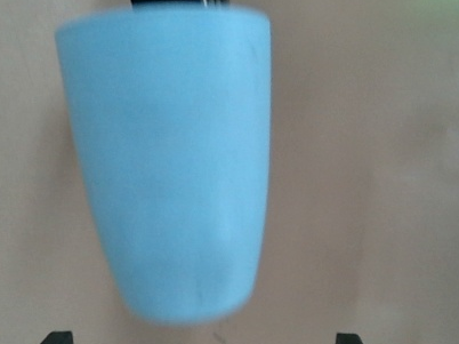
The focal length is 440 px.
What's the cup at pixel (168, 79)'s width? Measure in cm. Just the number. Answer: 7.0
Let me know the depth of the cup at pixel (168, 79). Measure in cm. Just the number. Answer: 13.6
